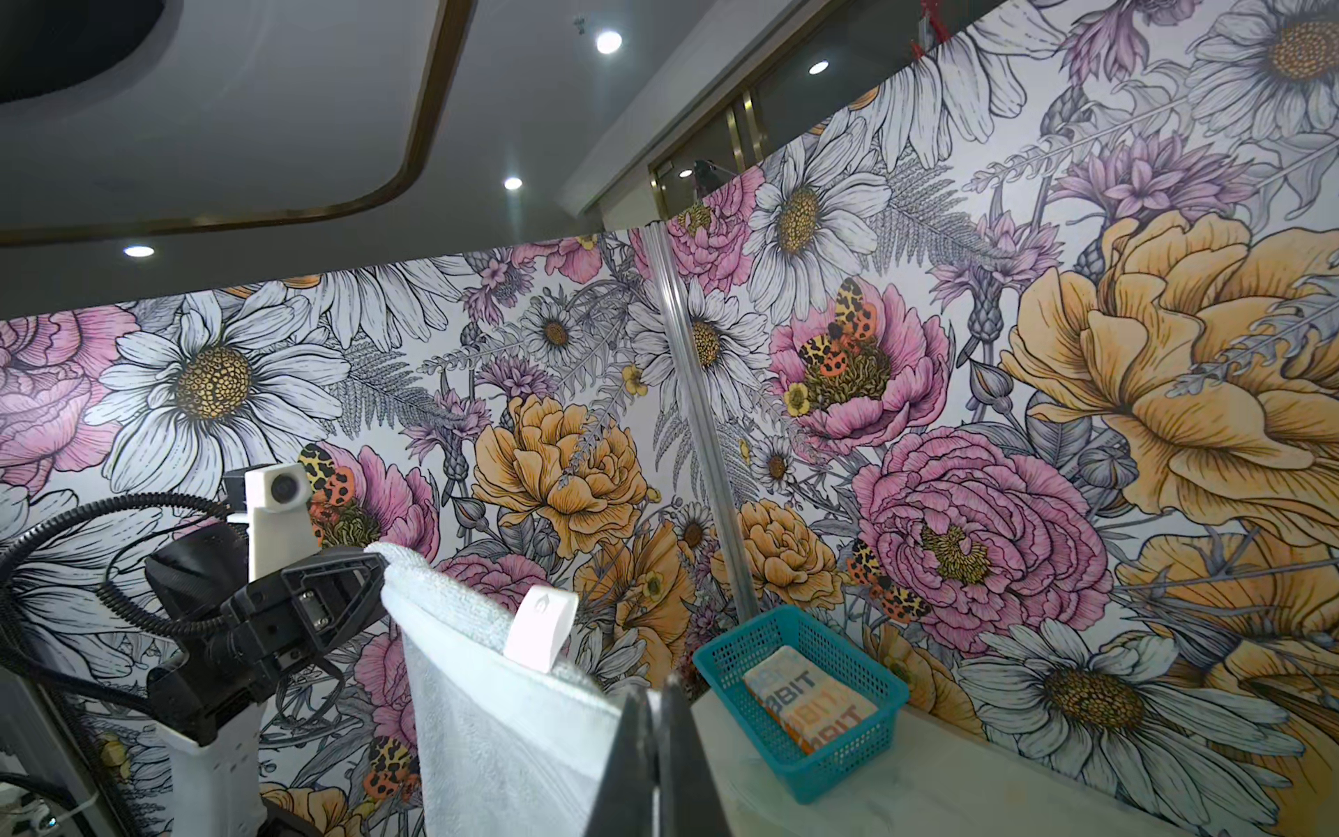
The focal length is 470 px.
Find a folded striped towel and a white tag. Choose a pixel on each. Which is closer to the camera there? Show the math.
Folded striped towel: pixel (805, 708), depth ~ 86.2 cm
White tag: pixel (540, 627), depth ~ 18.5 cm
Comparison: 18.5 < 86.2
Closer to the camera: white tag
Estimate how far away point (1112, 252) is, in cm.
49.2
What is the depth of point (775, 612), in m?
1.051
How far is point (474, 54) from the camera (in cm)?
196.9
